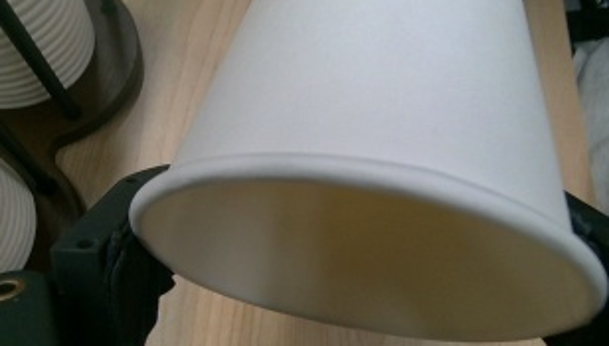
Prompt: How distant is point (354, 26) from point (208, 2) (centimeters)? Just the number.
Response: 21.3

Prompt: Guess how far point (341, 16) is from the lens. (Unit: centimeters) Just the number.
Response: 6.5

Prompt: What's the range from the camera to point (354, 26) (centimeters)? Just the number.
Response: 6.3

